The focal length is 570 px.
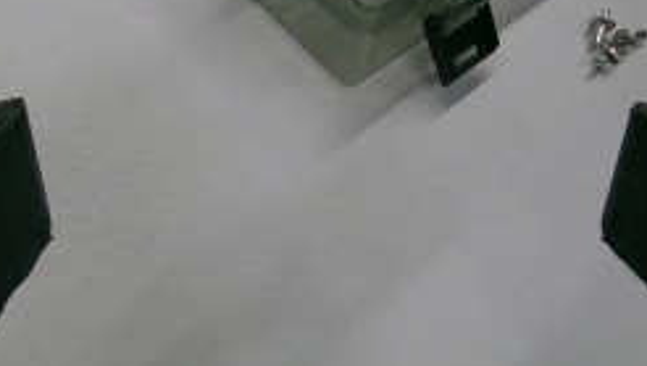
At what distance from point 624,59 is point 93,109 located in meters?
0.195

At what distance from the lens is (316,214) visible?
0.580ft

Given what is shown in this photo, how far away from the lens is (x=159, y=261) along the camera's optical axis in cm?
16.4

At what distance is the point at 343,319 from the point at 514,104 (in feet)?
0.328

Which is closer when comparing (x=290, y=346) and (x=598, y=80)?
(x=290, y=346)

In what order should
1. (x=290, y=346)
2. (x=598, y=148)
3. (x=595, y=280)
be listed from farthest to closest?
(x=598, y=148) → (x=595, y=280) → (x=290, y=346)

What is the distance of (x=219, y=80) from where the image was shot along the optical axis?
0.194m

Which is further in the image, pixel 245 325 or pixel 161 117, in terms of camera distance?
pixel 161 117

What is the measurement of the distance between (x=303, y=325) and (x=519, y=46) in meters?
0.133

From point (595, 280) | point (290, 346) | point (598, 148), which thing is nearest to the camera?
point (290, 346)

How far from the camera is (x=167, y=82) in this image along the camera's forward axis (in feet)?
0.628

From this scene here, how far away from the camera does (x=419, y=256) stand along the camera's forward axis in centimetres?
17.5

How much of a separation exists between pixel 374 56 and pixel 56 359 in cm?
12.8

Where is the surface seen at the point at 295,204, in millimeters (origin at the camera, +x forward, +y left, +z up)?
(177, 9, -6)

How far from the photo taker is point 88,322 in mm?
153

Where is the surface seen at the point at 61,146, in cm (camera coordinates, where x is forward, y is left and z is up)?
(17.6, 8.3, 1.2)

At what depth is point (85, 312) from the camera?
0.507 ft

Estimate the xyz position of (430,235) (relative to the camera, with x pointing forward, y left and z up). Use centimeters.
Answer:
(17.8, -3.2, -1.6)

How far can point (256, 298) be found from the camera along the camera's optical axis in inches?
6.41

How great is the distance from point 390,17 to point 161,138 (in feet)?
0.265

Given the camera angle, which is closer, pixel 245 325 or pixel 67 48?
pixel 245 325

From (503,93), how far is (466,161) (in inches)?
1.31

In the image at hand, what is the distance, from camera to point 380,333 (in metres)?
0.163
